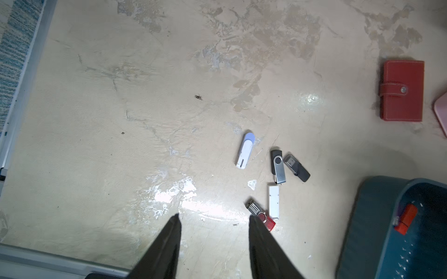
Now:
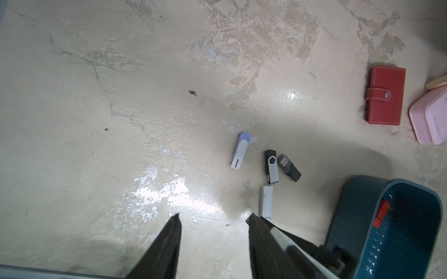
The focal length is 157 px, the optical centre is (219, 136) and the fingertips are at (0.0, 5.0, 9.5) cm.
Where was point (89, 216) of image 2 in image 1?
[108, 210]
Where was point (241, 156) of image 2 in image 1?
[246, 156]
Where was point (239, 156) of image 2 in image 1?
[244, 156]
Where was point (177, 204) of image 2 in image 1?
[186, 202]
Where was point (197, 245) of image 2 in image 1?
[206, 243]
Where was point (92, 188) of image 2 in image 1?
[111, 185]
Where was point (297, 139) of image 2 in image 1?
[305, 138]
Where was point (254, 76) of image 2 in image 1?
[257, 78]
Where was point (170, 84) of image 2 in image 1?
[178, 91]
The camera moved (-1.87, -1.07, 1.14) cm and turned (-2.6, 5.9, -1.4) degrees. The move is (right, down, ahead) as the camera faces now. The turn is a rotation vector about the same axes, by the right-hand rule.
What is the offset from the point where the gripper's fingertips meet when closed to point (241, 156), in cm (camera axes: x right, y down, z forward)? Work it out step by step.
Match in image 1: (246, 156)
Lens distortion: small
Without the rotation = (246, 156) rotated by (2.6, -5.9, 1.4) degrees = (229, 149)
Shift in x = 229 − 241 = -12 px
Pixels from centre = 229 − 219 = 10 px
Depth = (focal length × move right − pixels from centre × move ahead) / shift = (157 × (-1.87) − 10 × 1.14) / (-12) = (-293.59 − 11.4) / (-12) = -304.99 / (-12) = 25.4 cm
Right of the camera = (x − centre x) × depth / focal length = (241 − 219) × 25.4 / 157 = 3.6 cm
Down from the camera = (y − centre y) × depth / focal length = (156 − 136) × 25.4 / 157 = 3.2 cm
Offset = (right, down, depth) − fingertips = (3.6, 3.2, 25.4) − (0.0, 5.0, 9.5) = (3.6, -1.8, 15.9) cm
Would the fingertips close on that exact spot? no
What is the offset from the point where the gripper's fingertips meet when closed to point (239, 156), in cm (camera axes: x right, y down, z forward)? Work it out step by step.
Match in image 1: (244, 156)
Lens distortion: small
Without the rotation = (244, 156) rotated by (2.6, -5.9, 1.4) degrees = (227, 149)
Shift in x = 227 − 239 = -12 px
Pixels from centre = 227 − 219 = 8 px
Depth = (focal length × move right − pixels from centre × move ahead) / shift = (157 × (-1.87) − 8 × 1.14) / (-12) = (-293.59 − 9.12) / (-12) = -302.71 / (-12) = 25.2 cm
Right of the camera ≈ 3.4 cm
Down from the camera ≈ 3.0 cm
Offset = (right, down, depth) − fingertips = (3.4, 3.0, 25.2) − (0.0, 5.0, 9.5) = (3.4, -2.0, 15.7) cm
Would the fingertips close on that exact spot? no
